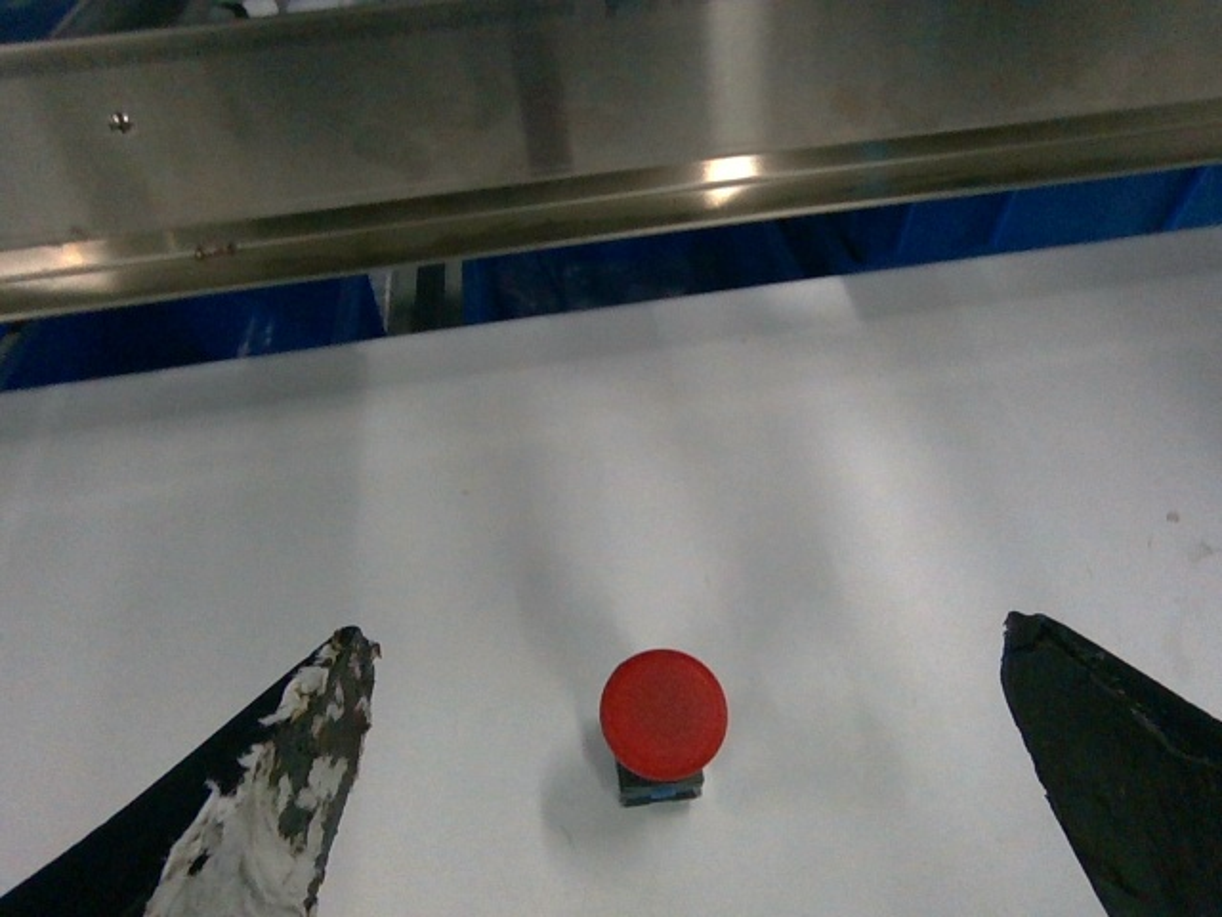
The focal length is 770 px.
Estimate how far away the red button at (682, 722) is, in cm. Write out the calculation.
Actual span: about 3.8 cm
Endpoints: (601, 733), (728, 717)
Apparent span = sqrt((728 - 601)^2 + (733 - 717)^2) = 128 px
Depth = focal length * actual span / apparent span = 770 * 3.8 / 128 = 22.9 cm
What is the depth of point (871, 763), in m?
0.288
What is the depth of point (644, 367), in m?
0.397
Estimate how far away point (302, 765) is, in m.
0.080
